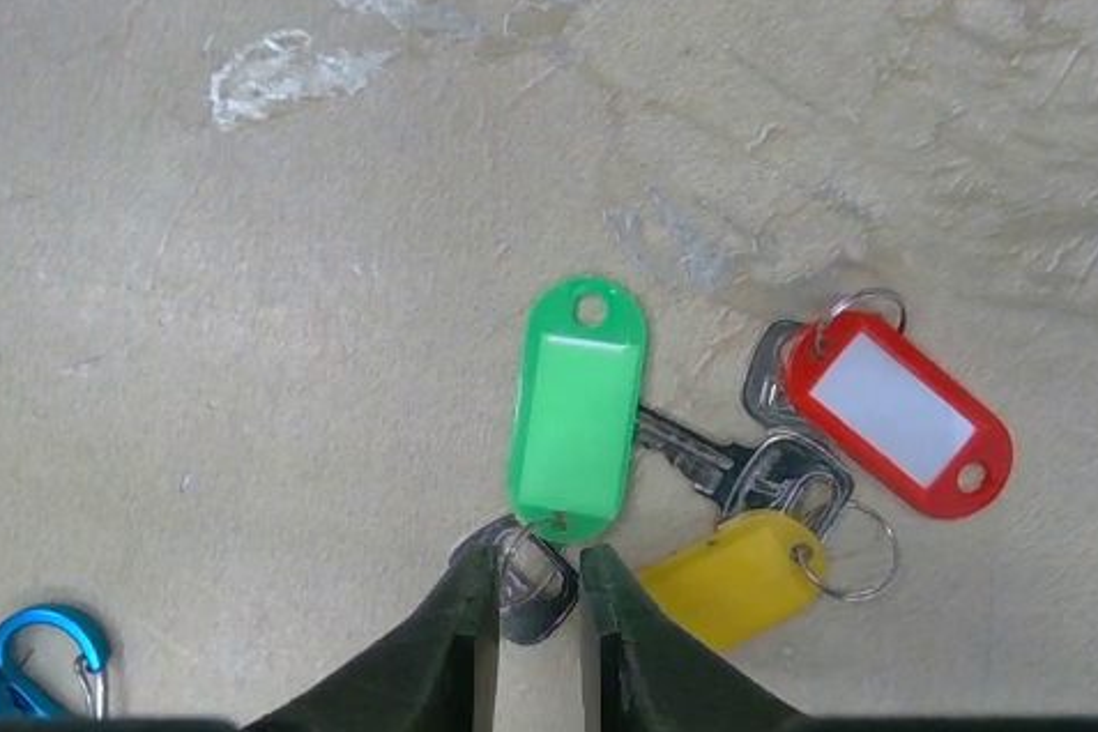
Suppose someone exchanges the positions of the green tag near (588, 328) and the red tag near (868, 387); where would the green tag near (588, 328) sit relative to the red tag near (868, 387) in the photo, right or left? Right
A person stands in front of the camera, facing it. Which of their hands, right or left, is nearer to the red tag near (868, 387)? Left
